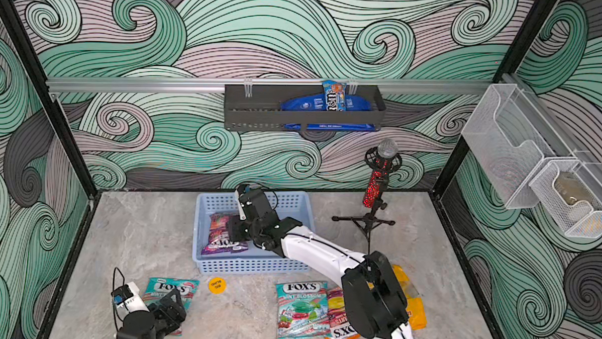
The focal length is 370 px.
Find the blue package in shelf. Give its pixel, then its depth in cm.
(311, 102), 94.4 cm
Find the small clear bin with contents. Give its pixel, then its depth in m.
(566, 189), 0.689 m
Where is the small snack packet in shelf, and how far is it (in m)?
(335, 91), 0.928 m
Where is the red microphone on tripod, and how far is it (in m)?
(381, 160), 0.977 m
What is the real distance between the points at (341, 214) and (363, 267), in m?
0.558
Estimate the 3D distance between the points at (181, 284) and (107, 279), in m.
0.211
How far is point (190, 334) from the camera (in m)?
0.914
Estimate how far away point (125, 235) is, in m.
1.120
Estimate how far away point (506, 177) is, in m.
0.829
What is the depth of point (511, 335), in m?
0.939
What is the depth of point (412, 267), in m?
1.042
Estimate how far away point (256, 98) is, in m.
0.969
